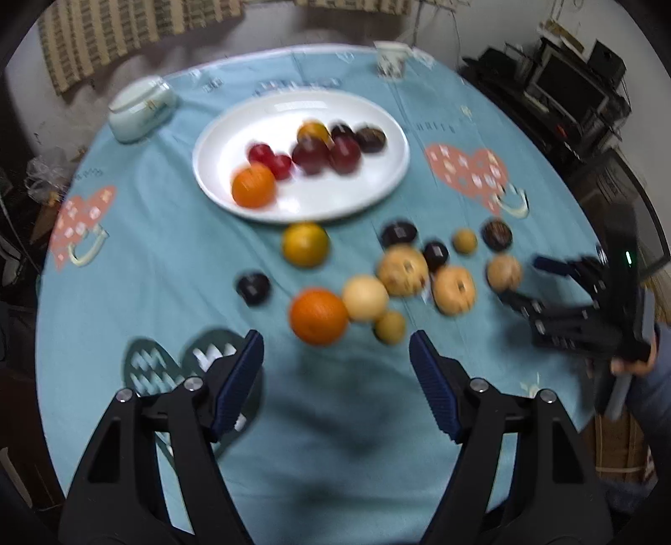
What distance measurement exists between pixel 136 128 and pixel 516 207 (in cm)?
60.7

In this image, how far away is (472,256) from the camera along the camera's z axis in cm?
25.4

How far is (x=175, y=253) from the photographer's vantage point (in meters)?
0.224

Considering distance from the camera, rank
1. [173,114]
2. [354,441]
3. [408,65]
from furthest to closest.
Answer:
[408,65], [173,114], [354,441]

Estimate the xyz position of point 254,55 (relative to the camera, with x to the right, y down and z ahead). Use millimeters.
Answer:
(-203, -528, 464)

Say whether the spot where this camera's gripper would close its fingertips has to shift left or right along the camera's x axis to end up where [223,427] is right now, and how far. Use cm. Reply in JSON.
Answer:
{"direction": "left", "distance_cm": 3.4}

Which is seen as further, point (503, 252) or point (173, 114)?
point (173, 114)

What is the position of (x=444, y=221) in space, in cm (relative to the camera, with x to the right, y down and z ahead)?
(12.2, -5.0, 26.9)

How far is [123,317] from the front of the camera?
187 mm

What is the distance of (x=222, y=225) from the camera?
0.243 metres

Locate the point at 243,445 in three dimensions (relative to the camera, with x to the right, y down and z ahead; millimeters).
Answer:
(-72, 141, 156)

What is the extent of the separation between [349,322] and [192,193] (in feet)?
0.744

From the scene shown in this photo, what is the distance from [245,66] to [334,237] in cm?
50.6

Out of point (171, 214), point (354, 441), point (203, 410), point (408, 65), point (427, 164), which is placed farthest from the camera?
point (408, 65)

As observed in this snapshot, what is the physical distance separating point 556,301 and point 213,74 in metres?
0.749

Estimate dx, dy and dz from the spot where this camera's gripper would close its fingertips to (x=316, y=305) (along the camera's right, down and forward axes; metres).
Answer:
(-0.013, -0.007, 0.049)

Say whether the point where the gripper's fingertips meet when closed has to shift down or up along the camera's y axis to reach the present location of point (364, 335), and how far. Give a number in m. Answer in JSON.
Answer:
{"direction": "down", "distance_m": 0.023}

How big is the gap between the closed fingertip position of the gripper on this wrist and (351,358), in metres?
0.079

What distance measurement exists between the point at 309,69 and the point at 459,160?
36.4cm

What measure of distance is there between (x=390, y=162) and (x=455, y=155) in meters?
0.126

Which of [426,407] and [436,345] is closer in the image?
[426,407]

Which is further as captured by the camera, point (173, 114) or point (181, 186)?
point (173, 114)

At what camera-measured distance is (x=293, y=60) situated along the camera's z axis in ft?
1.453

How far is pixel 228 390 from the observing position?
2.89 inches

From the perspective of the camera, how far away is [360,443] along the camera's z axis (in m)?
0.165

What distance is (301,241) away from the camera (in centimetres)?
20.9

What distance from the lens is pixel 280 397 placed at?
179 mm
